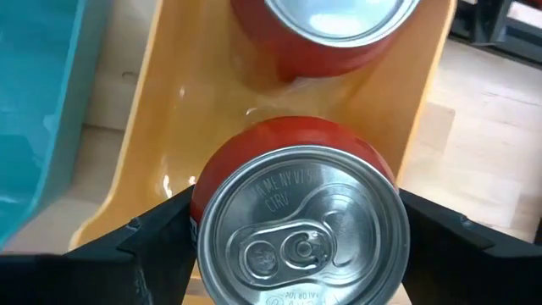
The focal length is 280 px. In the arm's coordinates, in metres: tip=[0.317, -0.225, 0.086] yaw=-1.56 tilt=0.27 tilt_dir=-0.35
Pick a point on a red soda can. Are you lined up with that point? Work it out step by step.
Red soda can: at (296, 229)
Spot straight below the gripper: (295, 198)
Gap right in the picture ≈ -0.007 m
Gap up in the picture ≈ 0.002 m
Picture right, in the arm's axes = (cos(yaw), sin(yaw)) = (cos(-1.56), sin(-1.56)) = (0.011, -1.000)
Picture up, in the arm's axes = (-sin(yaw), cos(yaw)) = (1.000, 0.011)
Move = gap right × picture right + gap up × picture up = -0.007 × (0.011, -1.000) + 0.002 × (1.000, 0.011) = (0.002, 0.007) m
Goal = tip + move = (0.317, -0.225) + (0.002, 0.007) = (0.319, -0.218) m
Distance to move = √(0.002² + 0.007²) = 0.007 m
Lined up (within 0.02 m)? 0.007 < 0.02, so yes
